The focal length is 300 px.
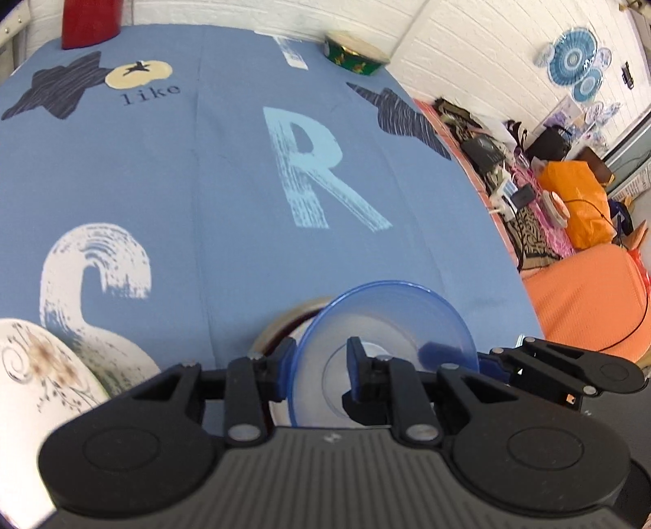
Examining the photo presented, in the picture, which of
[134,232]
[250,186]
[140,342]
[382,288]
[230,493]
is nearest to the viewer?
[230,493]

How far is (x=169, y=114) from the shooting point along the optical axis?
0.932 feet

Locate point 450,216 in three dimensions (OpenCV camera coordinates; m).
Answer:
(0.161, -0.077, 0.402)

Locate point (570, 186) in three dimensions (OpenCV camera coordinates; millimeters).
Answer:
(917, -327, 891)

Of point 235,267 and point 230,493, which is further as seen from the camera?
point 235,267

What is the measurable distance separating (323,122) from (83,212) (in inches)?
12.79

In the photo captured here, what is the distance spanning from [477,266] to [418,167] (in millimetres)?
173

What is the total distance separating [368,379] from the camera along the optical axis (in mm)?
97

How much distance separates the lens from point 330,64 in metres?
0.53

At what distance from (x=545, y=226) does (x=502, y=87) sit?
1.703ft

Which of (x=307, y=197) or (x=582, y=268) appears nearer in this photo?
(x=307, y=197)

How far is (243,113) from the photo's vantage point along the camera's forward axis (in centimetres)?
33.5

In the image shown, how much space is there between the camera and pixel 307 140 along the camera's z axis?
1.160 feet

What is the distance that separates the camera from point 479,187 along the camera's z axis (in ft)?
2.23

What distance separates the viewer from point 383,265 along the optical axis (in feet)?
0.99

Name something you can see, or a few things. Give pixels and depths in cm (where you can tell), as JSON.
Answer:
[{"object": "white flowered plate", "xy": [37, 366]}, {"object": "translucent blue bowl", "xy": [391, 322]}, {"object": "orange seat", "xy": [590, 293], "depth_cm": 60.6}]

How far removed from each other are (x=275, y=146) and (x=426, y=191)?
217mm

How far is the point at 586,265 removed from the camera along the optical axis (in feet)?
2.04
